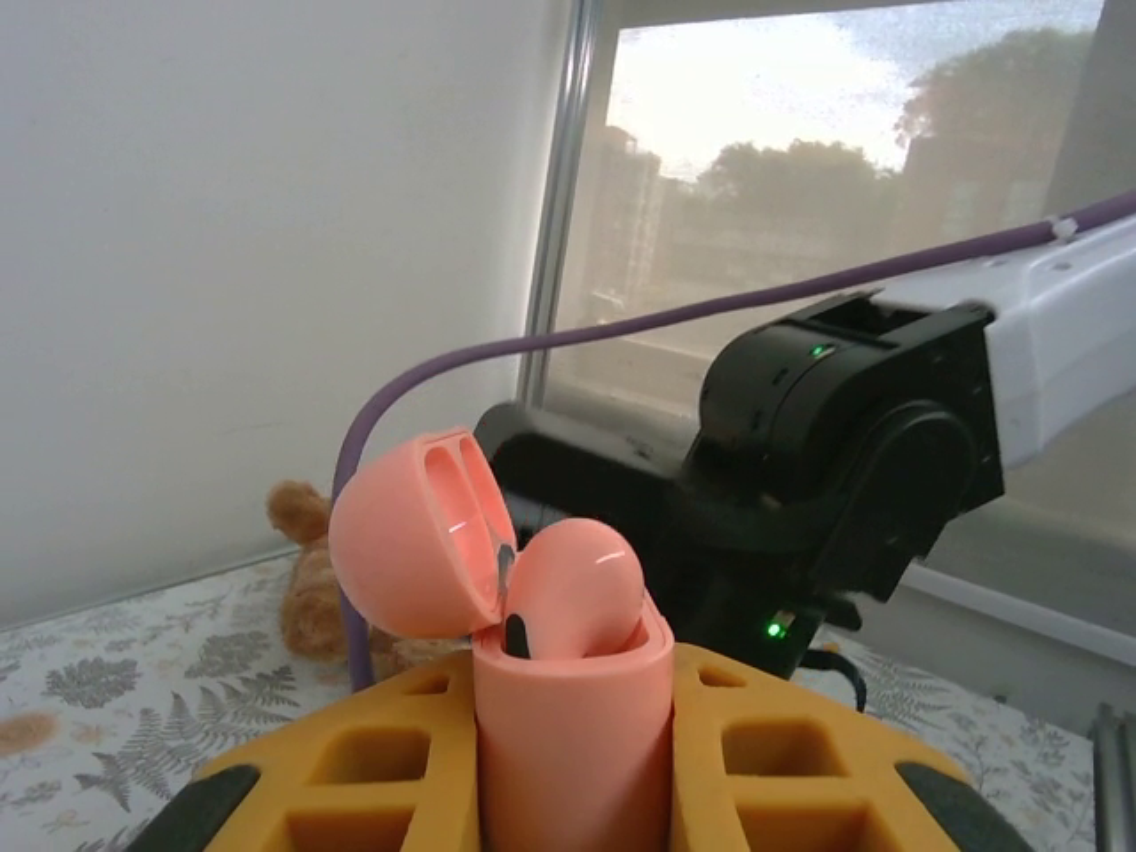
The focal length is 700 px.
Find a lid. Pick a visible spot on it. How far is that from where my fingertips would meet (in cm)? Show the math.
Where the fingertips would meet: at (574, 686), depth ≈ 9.3 cm
Lid: at (419, 533), depth ≈ 6.7 cm
Ahead = object depth - fingertip depth = 6.7 - 9.3 = -2.6 cm
Right of the fingertips ≈ -1.5 cm
Down from the fingertips ≈ -2.5 cm
Straight-line distance = √(ahead² + right² + down²) = √((-2.6)² + (-1.5)² + (-2.5)²) = 3.9 cm
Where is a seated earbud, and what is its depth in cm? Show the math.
Location: (574, 599)
Edges: (508, 589), (643, 589)
Apparent size = 643 - 508 = 135 px
Physical size ≈ 1.4 cm
Depth = focal length · physical size / apparent size = 700 · 1.4 / 135 = 7.3 cm
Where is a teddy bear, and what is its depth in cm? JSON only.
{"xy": [313, 634], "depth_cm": 45.7}
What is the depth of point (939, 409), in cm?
18.2
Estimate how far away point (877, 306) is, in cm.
23.1
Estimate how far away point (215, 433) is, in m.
0.702
